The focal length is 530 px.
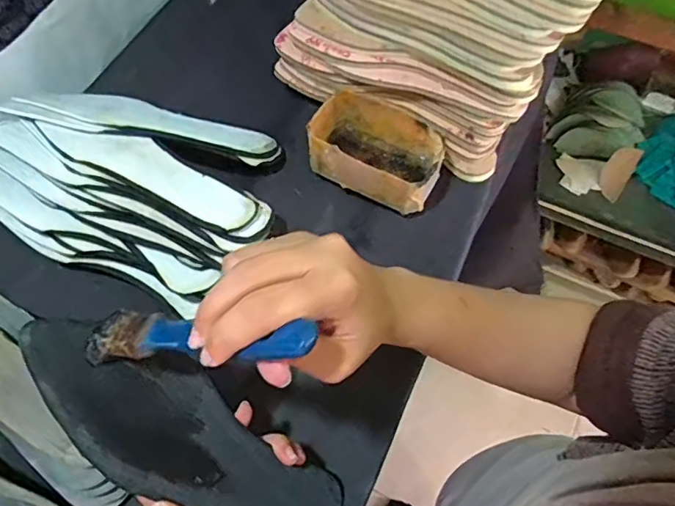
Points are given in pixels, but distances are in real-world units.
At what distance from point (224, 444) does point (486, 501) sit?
0.250 metres

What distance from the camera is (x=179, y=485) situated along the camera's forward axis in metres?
0.329

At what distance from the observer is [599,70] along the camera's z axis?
1.024 metres

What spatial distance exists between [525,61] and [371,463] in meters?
0.361

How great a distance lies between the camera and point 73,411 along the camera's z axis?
299 millimetres

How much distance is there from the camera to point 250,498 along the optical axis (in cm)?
35.6

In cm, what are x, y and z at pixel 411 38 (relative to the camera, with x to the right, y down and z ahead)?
(6.8, -19.5, 48.2)

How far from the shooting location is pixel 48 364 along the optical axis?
0.298 metres

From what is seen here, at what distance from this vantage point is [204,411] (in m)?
0.340

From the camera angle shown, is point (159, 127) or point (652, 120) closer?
point (159, 127)

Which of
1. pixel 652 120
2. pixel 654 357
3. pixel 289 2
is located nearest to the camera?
pixel 654 357

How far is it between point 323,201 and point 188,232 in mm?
141

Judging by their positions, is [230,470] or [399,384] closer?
[230,470]

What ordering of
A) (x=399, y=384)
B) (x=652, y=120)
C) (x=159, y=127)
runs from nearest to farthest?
(x=399, y=384) → (x=159, y=127) → (x=652, y=120)

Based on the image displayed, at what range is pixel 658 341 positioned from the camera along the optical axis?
12.73 inches

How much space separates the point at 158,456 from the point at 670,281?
0.994m

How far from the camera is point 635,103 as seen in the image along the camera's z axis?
2.933ft

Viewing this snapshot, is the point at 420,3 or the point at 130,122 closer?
the point at 420,3

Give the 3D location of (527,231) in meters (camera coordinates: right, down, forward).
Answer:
(0.390, -0.044, 1.083)

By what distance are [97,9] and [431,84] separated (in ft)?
1.896

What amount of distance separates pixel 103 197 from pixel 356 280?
323 mm

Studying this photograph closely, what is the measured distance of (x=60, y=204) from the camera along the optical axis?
483 millimetres

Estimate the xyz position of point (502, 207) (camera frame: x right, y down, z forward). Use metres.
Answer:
(0.331, -0.091, 1.064)
